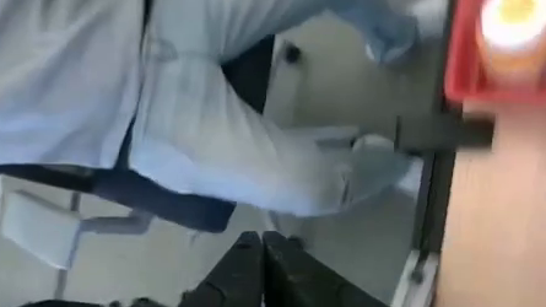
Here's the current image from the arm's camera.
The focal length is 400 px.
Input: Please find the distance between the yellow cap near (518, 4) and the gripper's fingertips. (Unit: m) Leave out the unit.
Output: 0.173
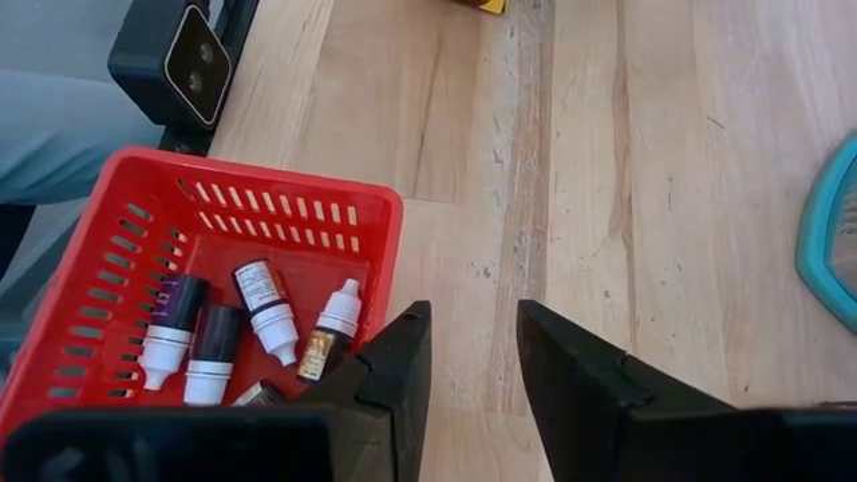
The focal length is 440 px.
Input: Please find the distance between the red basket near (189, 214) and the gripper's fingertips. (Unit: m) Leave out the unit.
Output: 0.150
